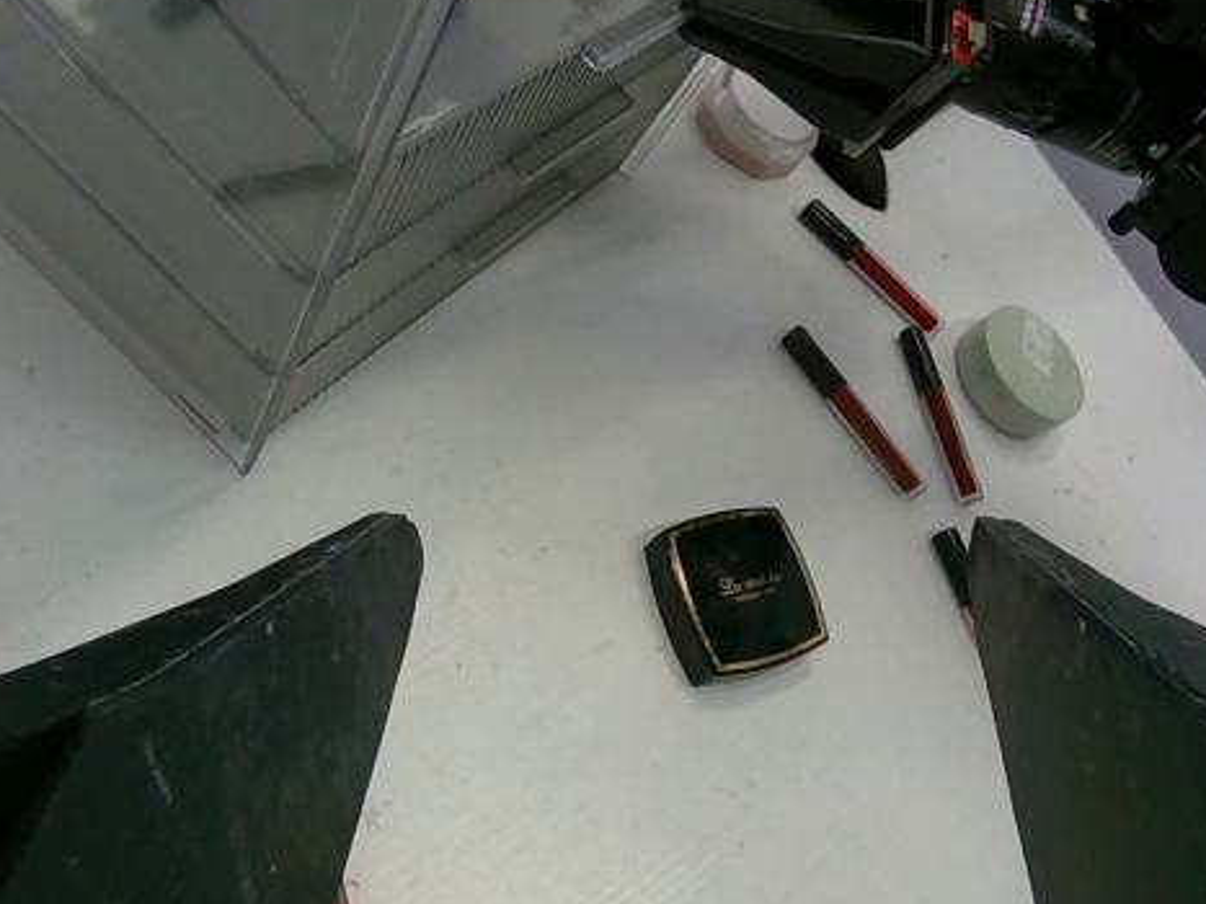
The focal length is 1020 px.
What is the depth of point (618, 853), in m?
0.35
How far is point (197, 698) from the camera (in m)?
0.09
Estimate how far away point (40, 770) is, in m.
0.07
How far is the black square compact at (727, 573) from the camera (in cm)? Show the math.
True size ~ 6.4 cm
Edge pixels: (709, 517), (759, 669)
Size in pixels = sqrt((759 - 709)**2 + (669 - 517)**2) = 160 px
Depth = focal length * true size / size in pixels = 1020 * 6.4 / 160 = 40.8 cm
